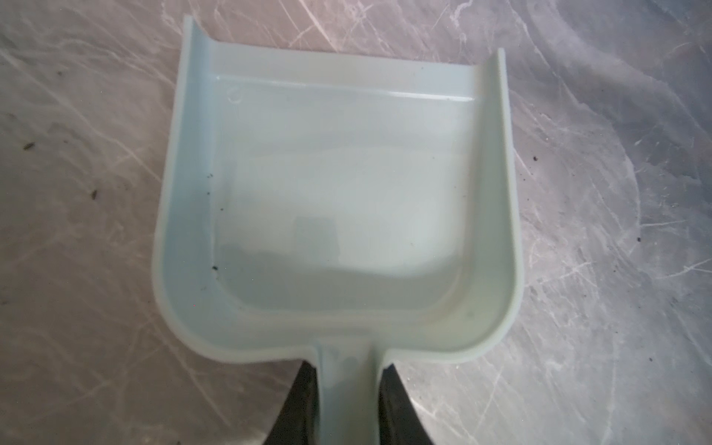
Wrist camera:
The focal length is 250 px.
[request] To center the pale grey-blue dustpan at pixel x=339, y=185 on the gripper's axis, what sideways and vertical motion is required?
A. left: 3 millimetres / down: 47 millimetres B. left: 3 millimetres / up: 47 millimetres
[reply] B
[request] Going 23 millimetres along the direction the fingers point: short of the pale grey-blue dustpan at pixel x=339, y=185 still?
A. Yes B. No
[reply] A
